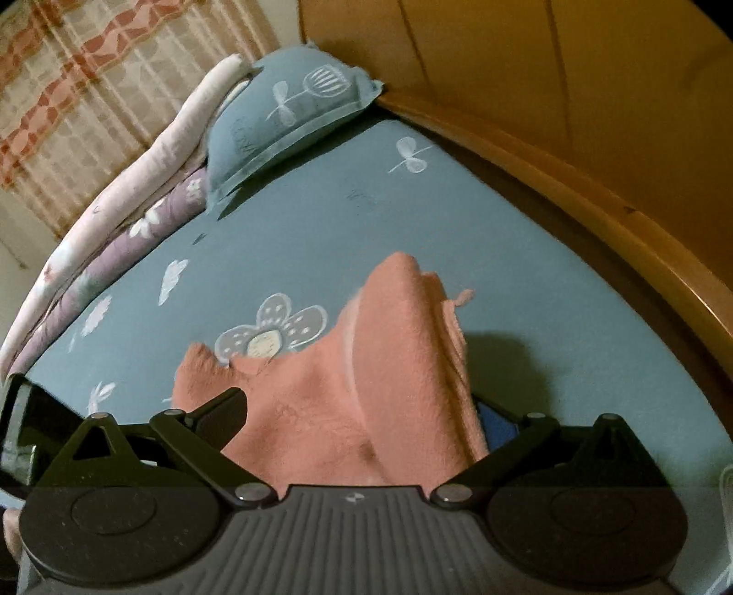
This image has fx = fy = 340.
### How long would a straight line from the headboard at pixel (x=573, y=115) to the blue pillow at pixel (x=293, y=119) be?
About 540 millimeters

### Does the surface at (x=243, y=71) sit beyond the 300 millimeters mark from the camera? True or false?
True

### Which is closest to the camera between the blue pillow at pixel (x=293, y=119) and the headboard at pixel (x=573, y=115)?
The headboard

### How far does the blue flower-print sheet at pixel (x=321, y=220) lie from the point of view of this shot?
About 462 millimeters

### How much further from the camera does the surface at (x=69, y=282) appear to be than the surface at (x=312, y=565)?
About 764 millimeters

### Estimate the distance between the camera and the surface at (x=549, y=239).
About 270 millimeters

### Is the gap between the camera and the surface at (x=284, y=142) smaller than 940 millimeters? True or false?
True

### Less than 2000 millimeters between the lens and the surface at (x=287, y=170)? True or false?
True

